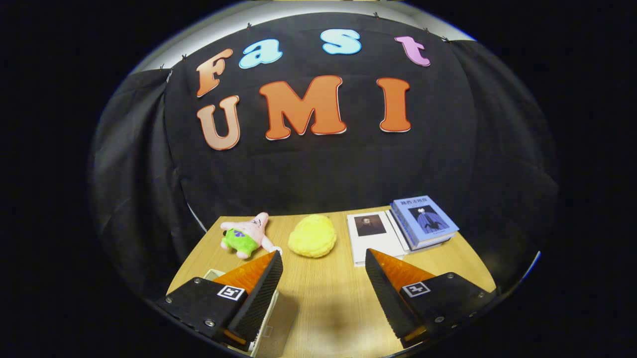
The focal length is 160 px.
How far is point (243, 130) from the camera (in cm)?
65.7
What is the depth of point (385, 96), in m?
0.57
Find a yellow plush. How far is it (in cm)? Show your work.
Position in the image: (312, 235)
Endpoints: (292, 231), (335, 240)
Size in the image = sqrt((335 - 292)^2 + (240 - 231)^2) = 44 px
Real size: about 13.5 cm
Distance from the camera = focal length * real size / size in the image = 160 * 13.5 / 44 = 49.1 cm
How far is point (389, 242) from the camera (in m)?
0.46
